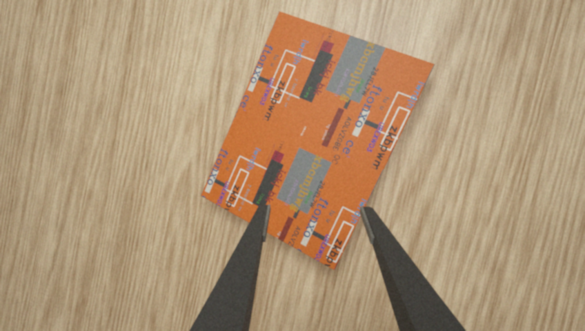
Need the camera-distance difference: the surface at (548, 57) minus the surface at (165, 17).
-10.3 cm
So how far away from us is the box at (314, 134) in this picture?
28.3 cm
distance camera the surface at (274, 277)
32.0 cm
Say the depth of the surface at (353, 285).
29.8 cm
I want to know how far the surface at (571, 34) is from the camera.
25.3 cm
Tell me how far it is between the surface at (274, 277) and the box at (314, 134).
17.0 cm
